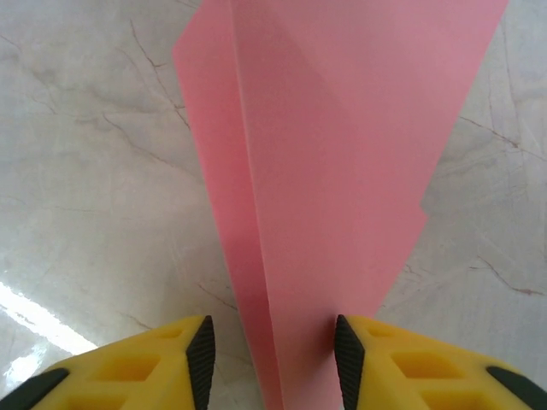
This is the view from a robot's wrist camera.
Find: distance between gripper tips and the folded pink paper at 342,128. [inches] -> Around 2.7 in.
